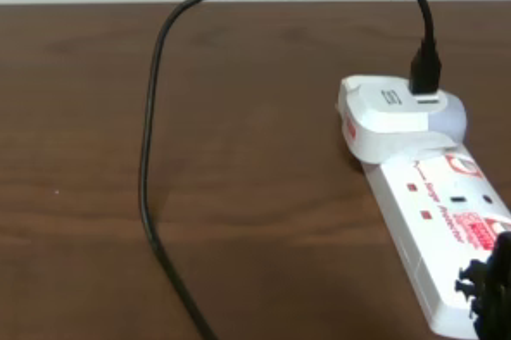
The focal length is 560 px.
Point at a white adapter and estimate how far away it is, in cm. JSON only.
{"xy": [447, 218], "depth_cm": 29.5}
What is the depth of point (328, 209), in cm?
33.2
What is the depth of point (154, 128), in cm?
40.8
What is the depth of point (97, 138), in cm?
39.8
